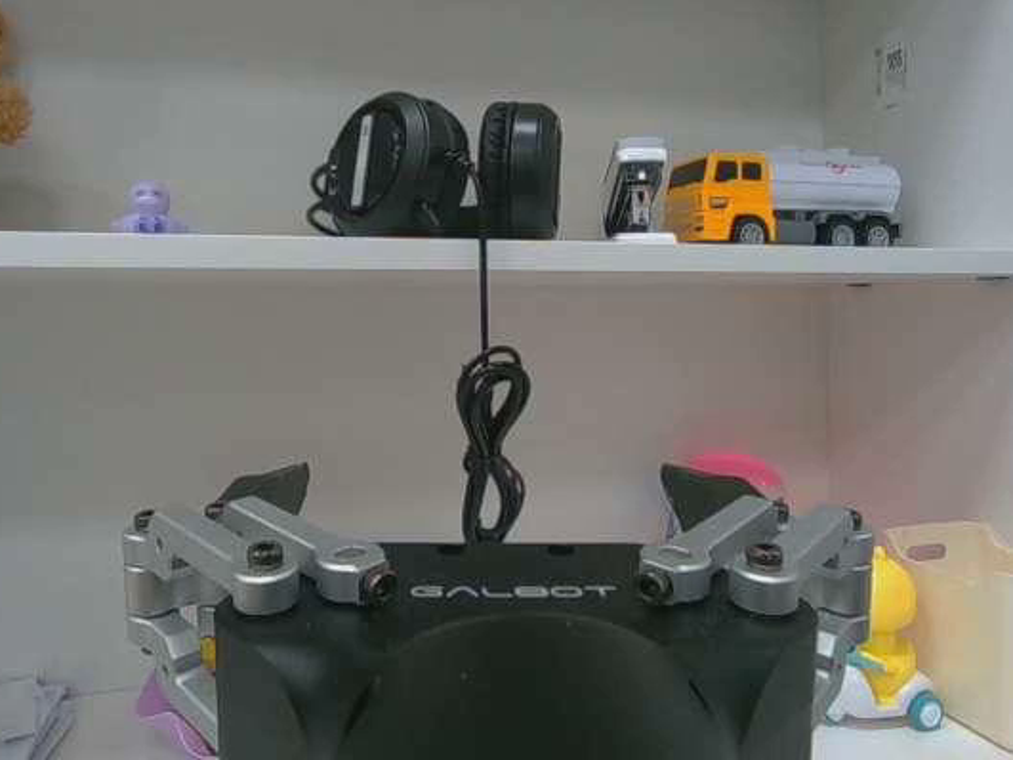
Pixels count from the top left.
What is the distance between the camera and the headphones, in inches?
17.6
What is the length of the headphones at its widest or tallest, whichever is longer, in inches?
6.0
